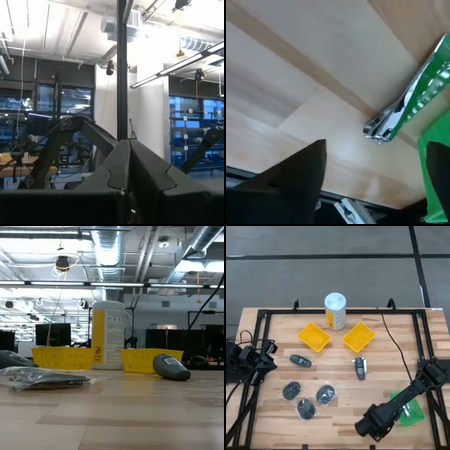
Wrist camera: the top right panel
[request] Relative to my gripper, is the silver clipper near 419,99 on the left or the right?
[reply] Right
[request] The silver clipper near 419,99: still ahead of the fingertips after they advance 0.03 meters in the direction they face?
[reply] No
